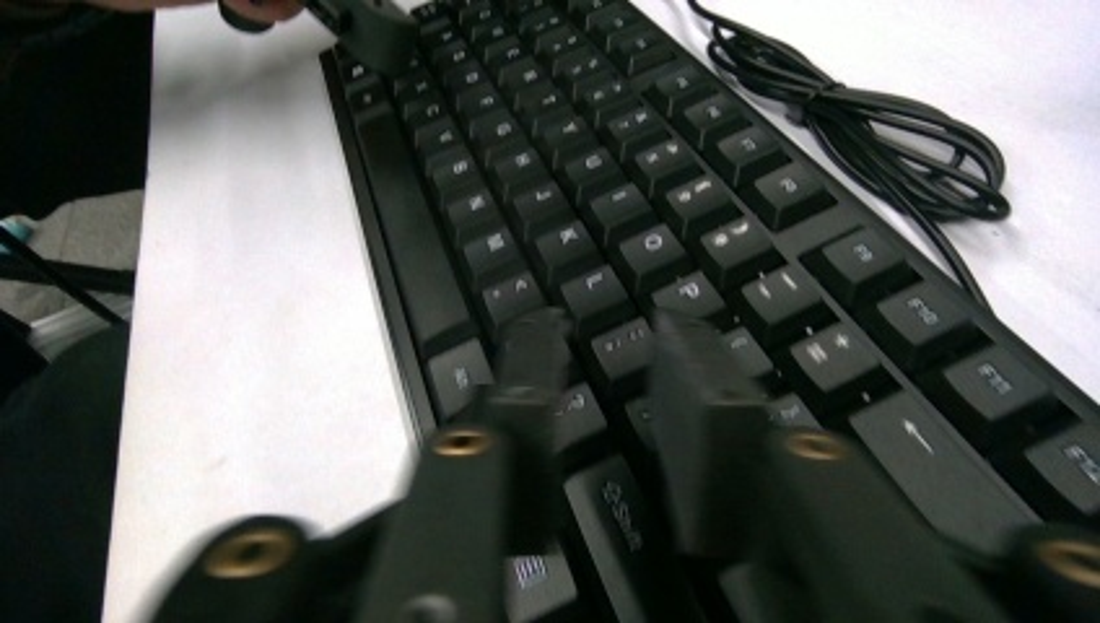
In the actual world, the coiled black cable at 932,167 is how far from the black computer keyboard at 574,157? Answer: 10.5 cm
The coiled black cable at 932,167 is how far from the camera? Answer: 16.3 cm
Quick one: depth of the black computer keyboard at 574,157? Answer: 18.0 cm
